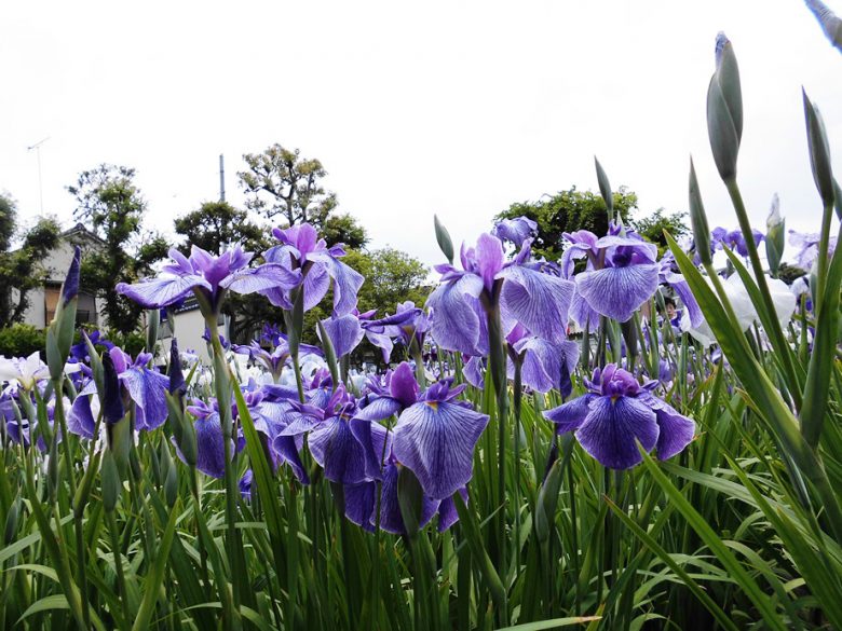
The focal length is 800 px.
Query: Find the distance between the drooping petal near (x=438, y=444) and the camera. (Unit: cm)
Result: 62.6 centimetres.
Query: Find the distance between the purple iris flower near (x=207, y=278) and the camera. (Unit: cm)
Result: 75.0 centimetres.
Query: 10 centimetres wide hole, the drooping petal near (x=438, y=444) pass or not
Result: Yes.
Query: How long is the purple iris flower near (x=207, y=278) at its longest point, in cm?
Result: 16.8 centimetres.
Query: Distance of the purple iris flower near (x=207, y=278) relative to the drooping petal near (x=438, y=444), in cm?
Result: 28.1 centimetres.
